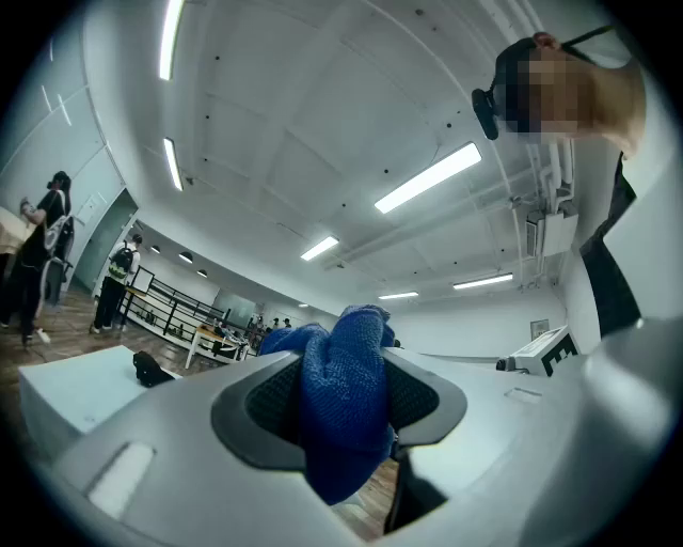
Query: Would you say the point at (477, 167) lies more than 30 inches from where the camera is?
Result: Yes.
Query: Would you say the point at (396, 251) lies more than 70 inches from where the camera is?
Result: Yes.
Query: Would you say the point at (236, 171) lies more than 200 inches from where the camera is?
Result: No.
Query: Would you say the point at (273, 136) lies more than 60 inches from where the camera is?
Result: Yes.
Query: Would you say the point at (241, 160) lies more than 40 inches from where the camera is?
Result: Yes.
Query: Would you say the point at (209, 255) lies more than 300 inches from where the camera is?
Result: No.
